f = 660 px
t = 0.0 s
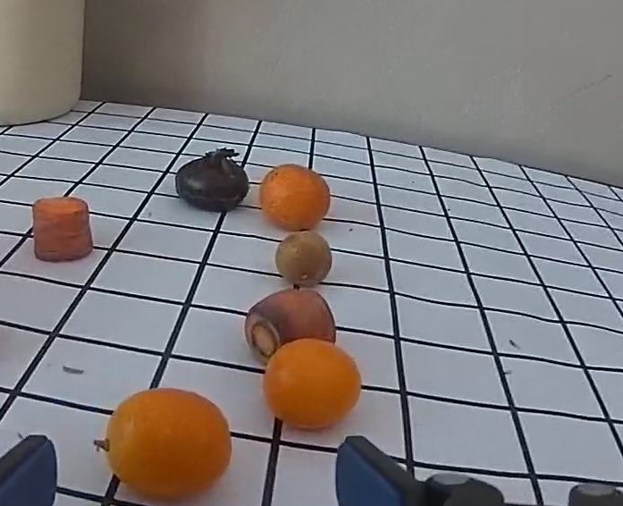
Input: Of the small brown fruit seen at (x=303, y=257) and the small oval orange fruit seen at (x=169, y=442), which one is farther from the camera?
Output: The small brown fruit
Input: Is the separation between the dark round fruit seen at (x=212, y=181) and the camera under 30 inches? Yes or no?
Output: Yes
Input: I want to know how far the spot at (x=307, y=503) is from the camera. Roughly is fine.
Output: 8 inches
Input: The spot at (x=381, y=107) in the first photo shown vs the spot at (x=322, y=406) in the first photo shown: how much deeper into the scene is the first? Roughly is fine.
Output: 15 inches
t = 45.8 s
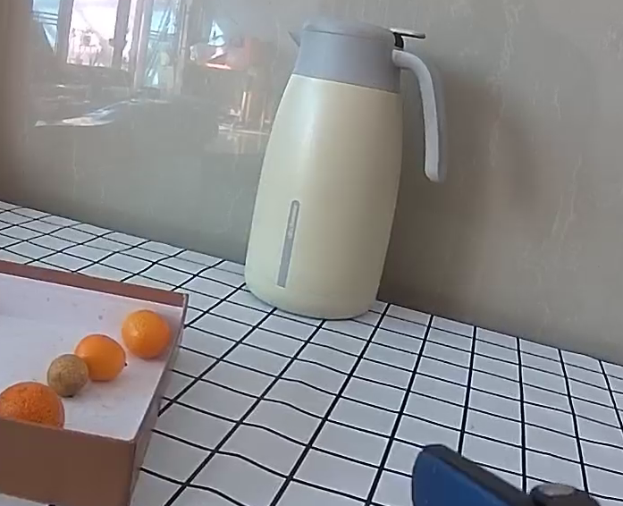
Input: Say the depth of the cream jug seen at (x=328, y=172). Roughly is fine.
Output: 23 inches
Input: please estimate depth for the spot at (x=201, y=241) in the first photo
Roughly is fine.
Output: 14 inches
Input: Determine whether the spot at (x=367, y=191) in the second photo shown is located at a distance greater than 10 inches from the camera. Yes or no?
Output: Yes
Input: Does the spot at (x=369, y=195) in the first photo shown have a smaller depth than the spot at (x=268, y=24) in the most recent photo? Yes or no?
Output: Yes
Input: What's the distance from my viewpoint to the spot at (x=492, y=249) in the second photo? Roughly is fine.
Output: 28 inches
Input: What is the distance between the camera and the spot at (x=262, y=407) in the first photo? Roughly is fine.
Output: 9 inches
